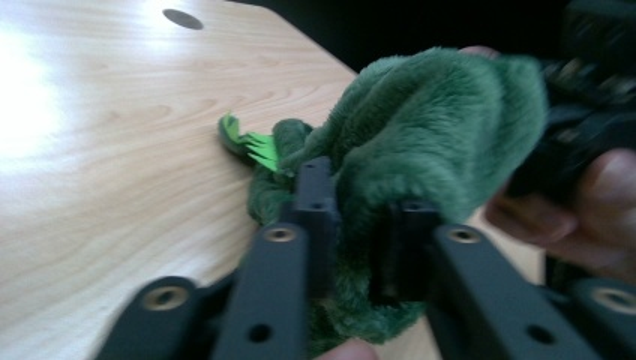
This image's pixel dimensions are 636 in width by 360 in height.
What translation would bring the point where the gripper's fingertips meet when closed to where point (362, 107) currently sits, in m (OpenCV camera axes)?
(0.008, -0.036, 0.013)

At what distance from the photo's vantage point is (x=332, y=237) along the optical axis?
0.08 meters

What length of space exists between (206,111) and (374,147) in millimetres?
229

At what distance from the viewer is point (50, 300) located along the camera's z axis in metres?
0.14

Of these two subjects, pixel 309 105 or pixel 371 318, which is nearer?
pixel 371 318

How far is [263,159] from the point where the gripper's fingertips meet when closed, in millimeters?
133

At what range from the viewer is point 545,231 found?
0.612 ft

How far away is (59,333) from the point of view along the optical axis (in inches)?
5.16

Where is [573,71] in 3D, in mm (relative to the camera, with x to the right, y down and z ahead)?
(146, -63, 185)

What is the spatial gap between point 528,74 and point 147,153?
22.0 cm

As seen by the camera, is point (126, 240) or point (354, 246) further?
point (126, 240)

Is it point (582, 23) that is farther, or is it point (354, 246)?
point (582, 23)

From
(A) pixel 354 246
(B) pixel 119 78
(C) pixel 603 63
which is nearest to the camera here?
(A) pixel 354 246

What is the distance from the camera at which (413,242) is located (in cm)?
8.2

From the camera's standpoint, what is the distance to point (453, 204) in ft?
0.29

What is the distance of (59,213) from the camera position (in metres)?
0.17

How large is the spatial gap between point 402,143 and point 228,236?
0.14 metres

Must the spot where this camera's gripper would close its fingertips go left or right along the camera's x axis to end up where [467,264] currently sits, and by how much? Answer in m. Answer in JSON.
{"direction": "right", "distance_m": 0.020}

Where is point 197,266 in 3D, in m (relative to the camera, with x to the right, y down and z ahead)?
(-0.067, 0.048, 0.180)

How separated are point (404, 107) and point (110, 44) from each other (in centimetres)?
30.9

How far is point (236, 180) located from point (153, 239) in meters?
0.08

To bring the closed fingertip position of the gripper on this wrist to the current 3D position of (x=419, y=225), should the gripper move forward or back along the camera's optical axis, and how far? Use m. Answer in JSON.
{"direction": "back", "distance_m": 0.032}

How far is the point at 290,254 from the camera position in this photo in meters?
0.07

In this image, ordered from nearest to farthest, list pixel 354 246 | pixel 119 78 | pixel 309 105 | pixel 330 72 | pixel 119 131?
1. pixel 354 246
2. pixel 119 131
3. pixel 119 78
4. pixel 309 105
5. pixel 330 72

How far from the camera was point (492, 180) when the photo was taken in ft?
0.34

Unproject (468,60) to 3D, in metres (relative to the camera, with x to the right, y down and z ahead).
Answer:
(0.048, -0.038, 0.103)

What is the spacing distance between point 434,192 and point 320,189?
0.102 ft
